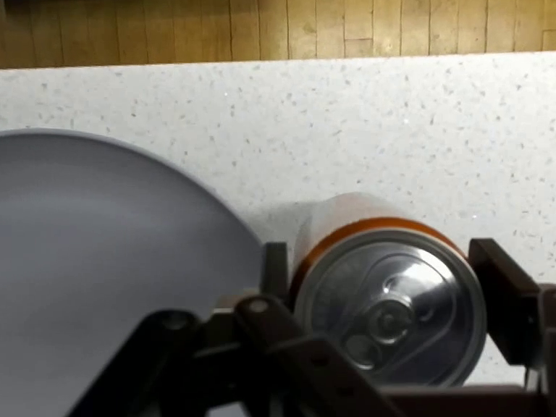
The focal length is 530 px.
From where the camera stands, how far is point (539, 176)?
0.915 ft

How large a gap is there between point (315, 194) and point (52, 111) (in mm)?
143

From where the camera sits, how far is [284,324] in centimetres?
11.3

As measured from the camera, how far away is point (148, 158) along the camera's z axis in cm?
26.3

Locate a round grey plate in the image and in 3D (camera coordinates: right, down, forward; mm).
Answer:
(32,284), at (-133, 41, 287)

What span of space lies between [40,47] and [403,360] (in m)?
1.154

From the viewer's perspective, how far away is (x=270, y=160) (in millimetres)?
278

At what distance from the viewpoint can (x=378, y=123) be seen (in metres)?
0.274

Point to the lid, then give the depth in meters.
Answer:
(387, 320), 0.153 meters

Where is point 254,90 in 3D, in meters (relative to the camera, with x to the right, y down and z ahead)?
(-0.012, -0.060, 0.272)

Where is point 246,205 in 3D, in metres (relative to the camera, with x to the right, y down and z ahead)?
(-0.017, -0.001, 0.283)

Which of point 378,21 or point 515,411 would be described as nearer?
point 515,411

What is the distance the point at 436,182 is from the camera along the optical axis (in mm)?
280

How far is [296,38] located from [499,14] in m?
0.419

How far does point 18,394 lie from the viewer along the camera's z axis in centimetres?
29.9

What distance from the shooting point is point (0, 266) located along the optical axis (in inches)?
11.24

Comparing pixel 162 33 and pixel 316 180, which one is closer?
pixel 316 180

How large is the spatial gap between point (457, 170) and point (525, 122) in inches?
1.65

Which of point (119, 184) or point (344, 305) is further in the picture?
point (119, 184)
